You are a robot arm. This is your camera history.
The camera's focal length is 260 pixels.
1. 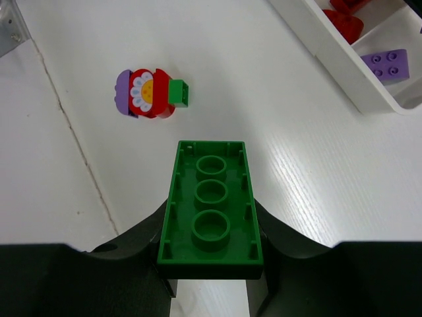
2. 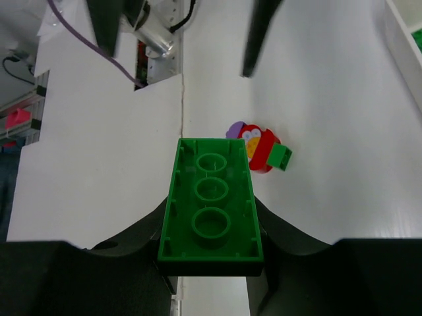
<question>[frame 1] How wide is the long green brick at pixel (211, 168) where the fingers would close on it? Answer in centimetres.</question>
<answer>3.3 cm</answer>
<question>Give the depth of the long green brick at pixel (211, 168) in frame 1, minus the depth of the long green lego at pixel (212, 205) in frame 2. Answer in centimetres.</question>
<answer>2.4 cm</answer>
